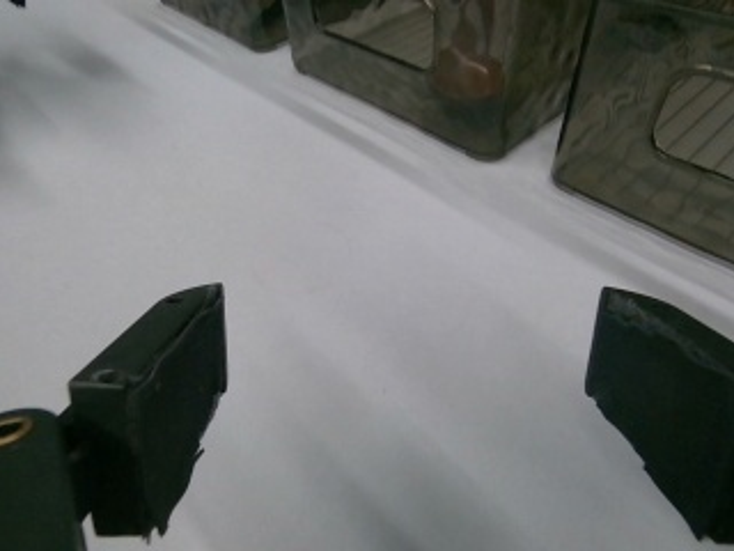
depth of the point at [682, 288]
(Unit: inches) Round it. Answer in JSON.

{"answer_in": 6}

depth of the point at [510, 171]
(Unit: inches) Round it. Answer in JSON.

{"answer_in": 9}

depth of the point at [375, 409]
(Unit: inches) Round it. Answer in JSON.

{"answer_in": 6}

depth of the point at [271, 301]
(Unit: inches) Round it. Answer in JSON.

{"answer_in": 7}

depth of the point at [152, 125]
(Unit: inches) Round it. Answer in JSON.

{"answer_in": 11}

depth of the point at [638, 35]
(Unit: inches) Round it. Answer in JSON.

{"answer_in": 6}

